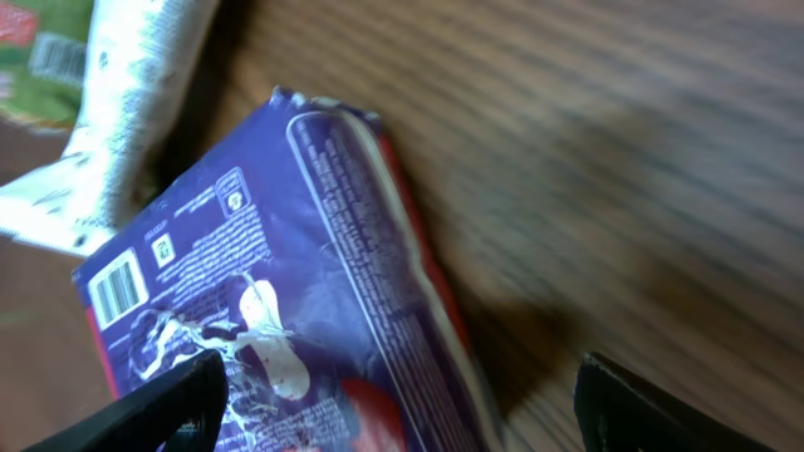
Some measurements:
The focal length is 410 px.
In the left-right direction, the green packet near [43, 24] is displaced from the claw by 151 mm left.
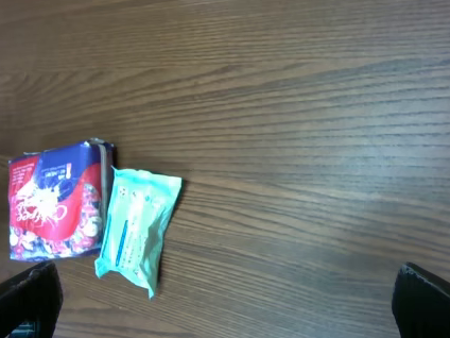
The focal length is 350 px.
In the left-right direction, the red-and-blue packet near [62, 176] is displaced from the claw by 180 mm left.
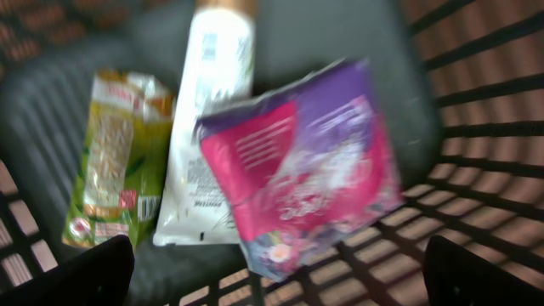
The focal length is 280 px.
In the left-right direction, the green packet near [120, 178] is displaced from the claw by 112 mm left.
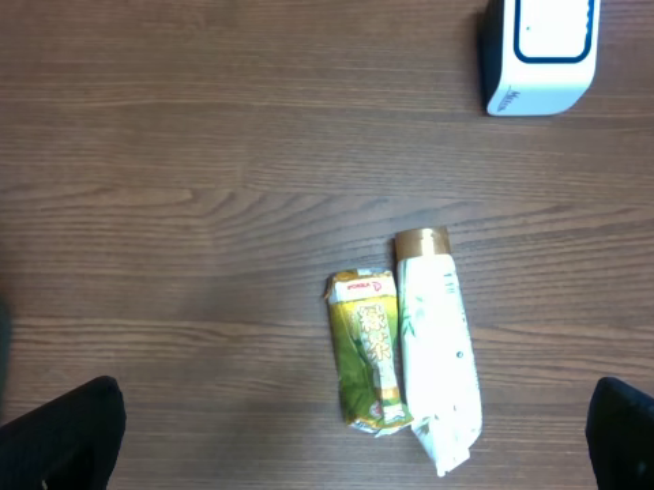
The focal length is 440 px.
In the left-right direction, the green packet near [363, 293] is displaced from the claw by 12 mm right.
